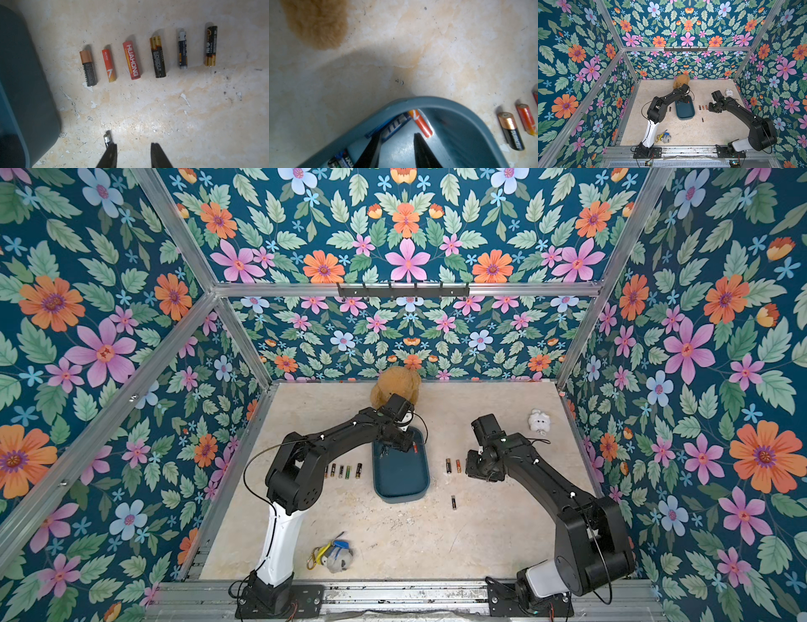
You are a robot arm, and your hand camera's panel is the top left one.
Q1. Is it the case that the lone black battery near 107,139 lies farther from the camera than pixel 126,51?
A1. yes

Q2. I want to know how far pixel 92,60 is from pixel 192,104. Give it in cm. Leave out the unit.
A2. 15.2

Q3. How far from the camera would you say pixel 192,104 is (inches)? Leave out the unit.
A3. 6.5

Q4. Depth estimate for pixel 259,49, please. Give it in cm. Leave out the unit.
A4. 14.6

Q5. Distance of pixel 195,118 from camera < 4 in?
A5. no

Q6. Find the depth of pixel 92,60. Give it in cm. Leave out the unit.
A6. 17.3

